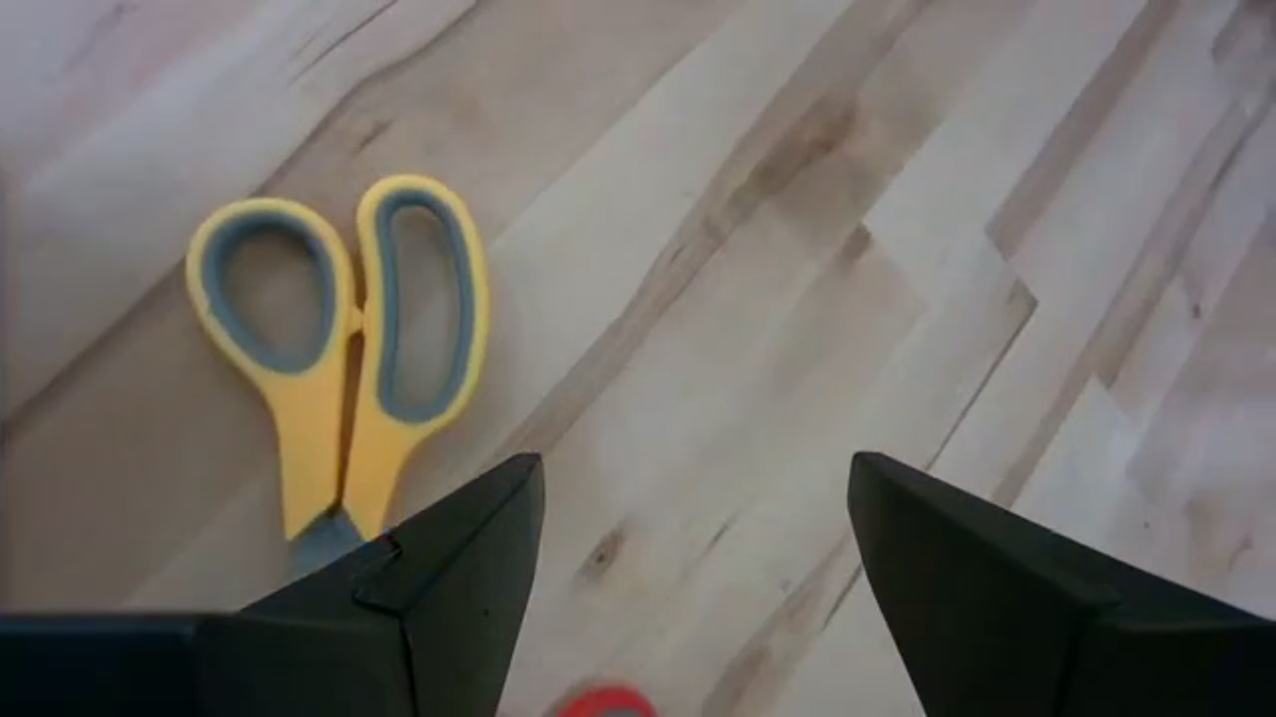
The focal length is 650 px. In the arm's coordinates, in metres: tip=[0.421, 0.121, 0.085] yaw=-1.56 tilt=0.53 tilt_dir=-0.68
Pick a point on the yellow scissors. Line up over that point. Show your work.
Yellow scissors: at (300, 385)
Spot straight below the gripper: (567, 442)
Error right in the image ≈ -0.074 m
Error up in the image ≈ 0.017 m
Image right, in the arm's axes = (cos(yaw), sin(yaw)) = (cos(-1.56), sin(-1.56)) = (0.011, -1.000)
Image up, in the arm's axes = (-sin(yaw), cos(yaw)) = (1.000, 0.011)
Move = error right · image right + error up · image up = -0.074 · (0.011, -1.000) + 0.017 · (1.000, 0.011) = (0.016, 0.074) m
Goal = tip + move = (0.421, 0.121) + (0.016, 0.074) = (0.437, 0.195) m
Distance to move = √(0.016² + 0.074²) = 0.076 m
Already lined up (within 0.02 m)? 0.076 ≥ 0.02, so no
